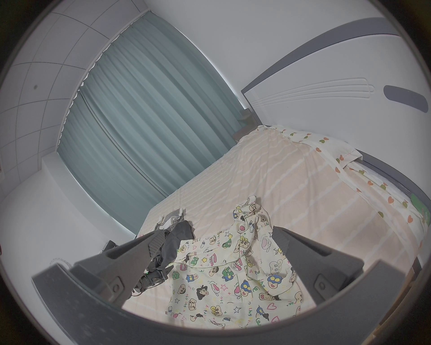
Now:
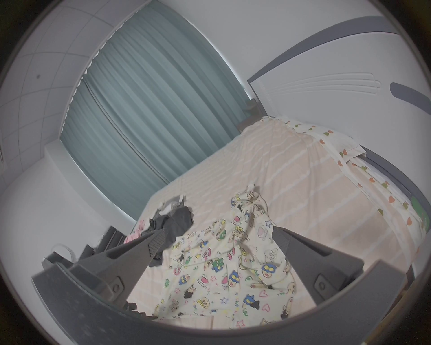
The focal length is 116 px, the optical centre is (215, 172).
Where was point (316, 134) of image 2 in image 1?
[312, 143]
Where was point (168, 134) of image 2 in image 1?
[165, 147]
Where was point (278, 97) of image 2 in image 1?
[272, 106]
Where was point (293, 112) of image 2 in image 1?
[287, 121]
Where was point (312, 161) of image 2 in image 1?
[310, 170]
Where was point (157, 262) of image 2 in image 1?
[160, 279]
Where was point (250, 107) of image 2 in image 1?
[245, 117]
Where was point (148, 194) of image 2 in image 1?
[146, 207]
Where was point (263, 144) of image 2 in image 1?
[260, 155]
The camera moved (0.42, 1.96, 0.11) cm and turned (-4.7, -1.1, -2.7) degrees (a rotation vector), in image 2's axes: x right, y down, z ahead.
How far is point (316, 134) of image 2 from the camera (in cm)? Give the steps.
In image 1: (312, 143)
Lens distortion: too large to triangulate
Depth ≈ 34.9 cm
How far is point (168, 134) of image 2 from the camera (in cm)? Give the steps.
In image 1: (165, 147)
Lens distortion: small
Corrected for the turn = (165, 147) rotated by (4.7, 1.1, 2.7) degrees = (168, 135)
Shift in y = 135 − 134 = 1 px, too small to triangulate
Depth ≈ 148.4 cm
